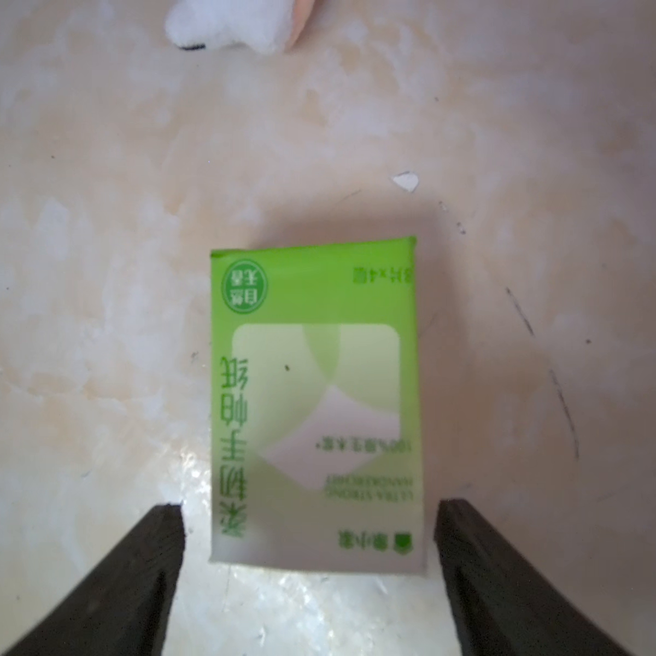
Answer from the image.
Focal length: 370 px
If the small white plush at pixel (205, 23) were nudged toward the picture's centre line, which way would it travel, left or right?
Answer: right
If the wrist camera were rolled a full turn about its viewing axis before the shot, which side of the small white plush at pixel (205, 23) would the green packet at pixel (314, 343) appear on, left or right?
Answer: right
